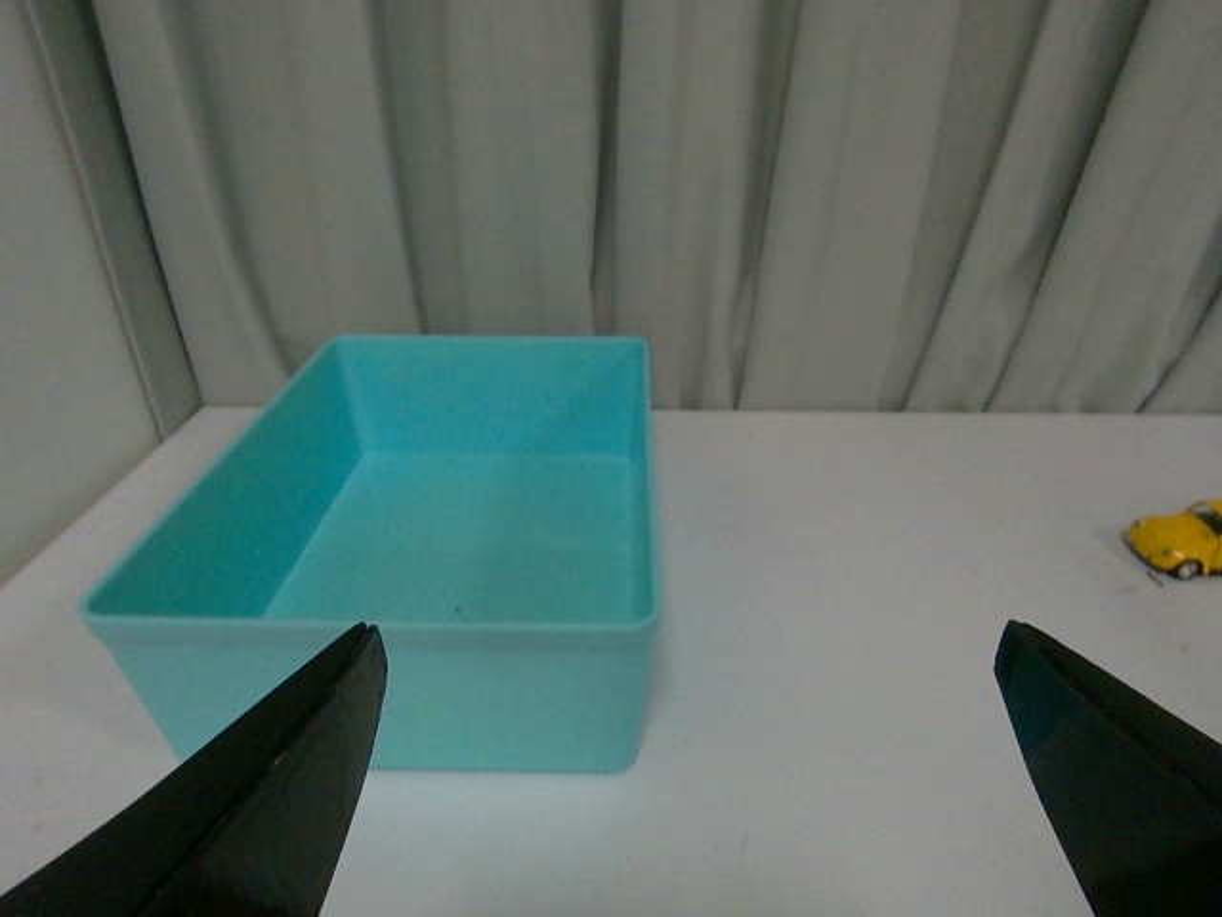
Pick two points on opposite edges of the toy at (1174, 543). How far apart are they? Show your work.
True span: about 4.5 cm
Endpoints: (1171, 512), (1178, 577)
Span in the image = sqrt((1178 - 1171)^2 + (577 - 512)^2) = 65 px
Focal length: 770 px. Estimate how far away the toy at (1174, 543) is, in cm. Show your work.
Depth = focal length * true span / span in the image = 770 * 4.5 / 65 = 53.3 cm
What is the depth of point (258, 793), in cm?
7.1
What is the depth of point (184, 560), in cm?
38.1
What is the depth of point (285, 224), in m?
0.58
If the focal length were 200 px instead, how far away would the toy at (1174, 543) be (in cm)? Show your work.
Depth = focal length * true span / span in the image = 200 * 4.5 / 65 = 13.8 cm
